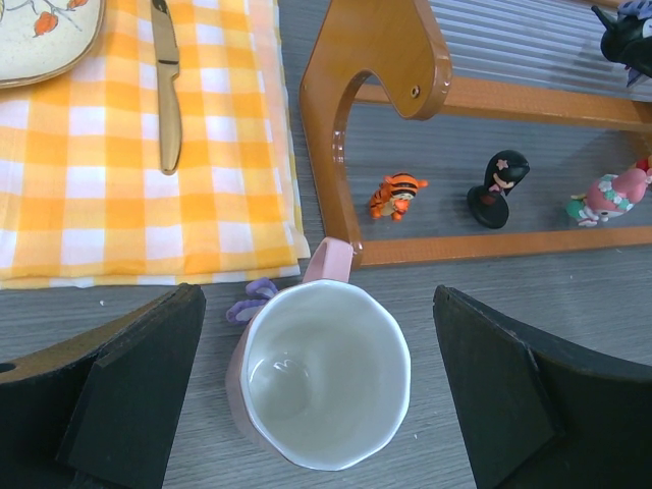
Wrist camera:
Q: what's the real distance the spot at pixel 112,306 to the spot at pixel 350,182
A: 21.2 centimeters
Q: Work out whether the spot at pixel 257,197 or the spot at pixel 112,306 is the more distant one.
A: The spot at pixel 257,197
Q: how far away is the spot at pixel 99,36 from the camera in this shot
A: 32.5 centimeters
Q: How far does the spot at pixel 253,234 lie from the point of view of this shot?
A: 30.2 centimeters
Q: how about the spot at pixel 350,182, is it farther than 50 centimeters from the camera
A: No
